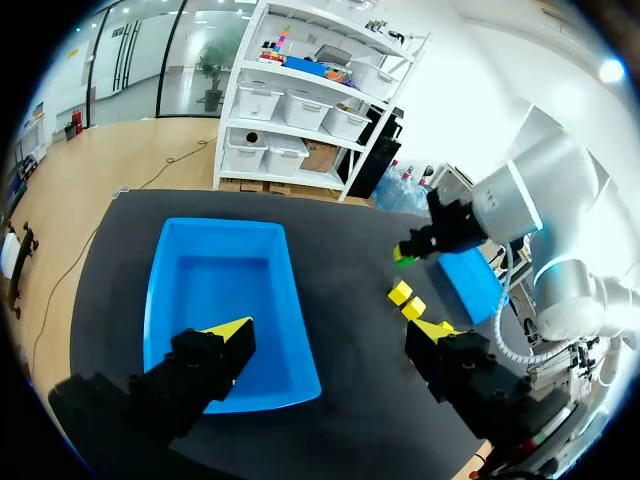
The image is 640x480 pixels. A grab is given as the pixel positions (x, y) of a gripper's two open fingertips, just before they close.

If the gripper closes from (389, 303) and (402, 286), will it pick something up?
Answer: Yes

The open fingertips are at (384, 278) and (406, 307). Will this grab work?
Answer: No

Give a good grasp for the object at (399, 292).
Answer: [[388, 304], [398, 280]]

